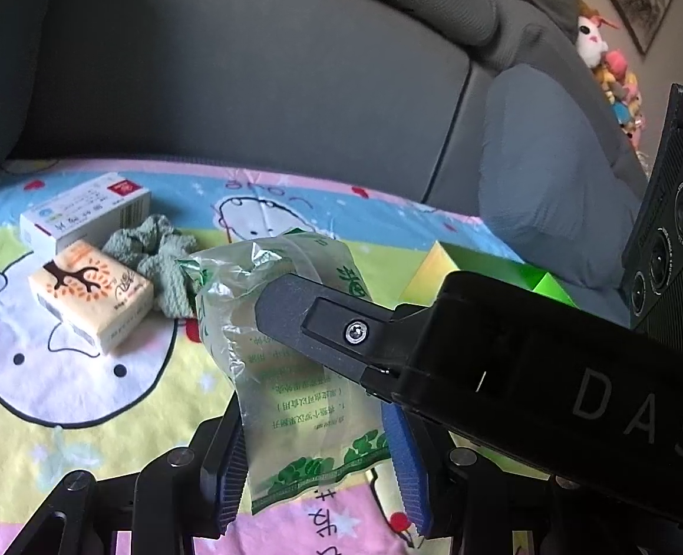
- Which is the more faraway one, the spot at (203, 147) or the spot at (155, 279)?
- The spot at (203, 147).
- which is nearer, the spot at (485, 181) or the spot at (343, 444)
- The spot at (343, 444).
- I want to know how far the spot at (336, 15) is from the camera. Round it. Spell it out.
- Forty-four centimetres.
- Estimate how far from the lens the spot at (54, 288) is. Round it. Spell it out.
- Sixteen centimetres.
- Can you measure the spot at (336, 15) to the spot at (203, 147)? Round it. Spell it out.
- Twenty-eight centimetres.
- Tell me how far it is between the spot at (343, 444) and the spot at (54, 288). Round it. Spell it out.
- Eighteen centimetres.
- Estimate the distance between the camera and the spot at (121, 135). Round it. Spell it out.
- Thirty-nine centimetres.
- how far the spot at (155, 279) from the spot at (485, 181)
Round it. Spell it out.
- Fifty-six centimetres.
